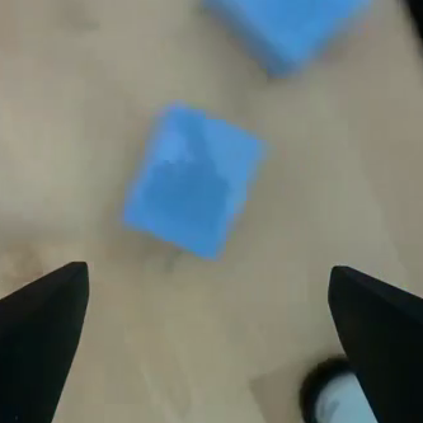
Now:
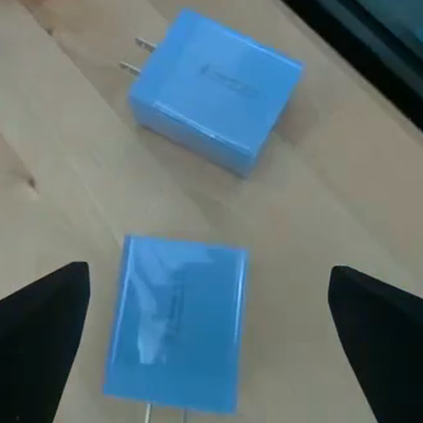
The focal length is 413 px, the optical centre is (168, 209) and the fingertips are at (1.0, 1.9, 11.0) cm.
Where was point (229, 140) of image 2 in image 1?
[272, 39]
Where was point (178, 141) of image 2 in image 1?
[231, 30]
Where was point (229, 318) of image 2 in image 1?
[231, 189]
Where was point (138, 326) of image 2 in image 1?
[159, 176]
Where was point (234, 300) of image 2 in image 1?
[239, 177]
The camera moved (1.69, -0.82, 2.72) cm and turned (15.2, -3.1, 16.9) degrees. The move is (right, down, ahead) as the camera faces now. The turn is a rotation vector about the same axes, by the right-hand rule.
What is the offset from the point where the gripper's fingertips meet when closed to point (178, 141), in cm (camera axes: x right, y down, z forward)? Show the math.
Same point in image 1: (231, 30)
Lens distortion: small
Corrected for the turn = (231, 30) rotated by (-15.2, 3.1, -16.9) degrees = (212, 135)
Shift in x = 212 − 178 = 34 px
Pixels from centre = 212 − 168 = 44 px
Depth = (focal length × move right − pixels from centre × move ahead) ÷ shift = (413 × 1.69 − 44 × 2.72) ÷ 34 = (697.97 − 119.68) ÷ 34 = 578.29 ÷ 34 = 17.0 cm
Right of the camera = (x − centre x) × depth ÷ focal length = (178 − 168) × 17.0 ÷ 413 = 0.4 cm
Down from the camera = (y − centre y) × depth ÷ focal length = (141 − 209) × 17.0 ÷ 413 = -2.8 cm
From the fingertips = (right, down, depth) − fingertips = (0.4, -2.8, 17.0) − (1.0, 1.9, 11.0) = (-0.6, -4.7, 6.0) cm
If I closed now, would that point be between the fingertips? no
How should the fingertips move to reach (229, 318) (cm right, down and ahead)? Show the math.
Same point in image 1: (231, 189)
Lens distortion: small
Corrected for the turn = (231, 189) rotated by (-15.2, 3.1, -16.9) degrees = (263, 277)
Shift in y = 277 − 318 = -41 px
Pixels from centre = 277 − 209 = 68 px
Depth = (focal length × move down − pixels from centre × move ahead) ÷ shift = (413 × (-0.82) − 68 × 2.72) ÷ (-41) = (-338.66 − 184.96) ÷ (-41) = -523.62 ÷ (-41) = 12.8 cm
Right of the camera = (x − centre x) × depth ÷ focal length = (229 − 168) × 12.8 ÷ 413 = 1.9 cm
Down from the camera = (y − centre y) × depth ÷ focal length = (318 − 209) × 12.8 ÷ 413 = 3.4 cm
From the fingertips = (right, down, depth) − fingertips = (1.9, 3.4, 12.8) − (1.0, 1.9, 11.0) = (0.9, 1.5, 1.8) cm
If I closed now, would that point be between the fingertips? no
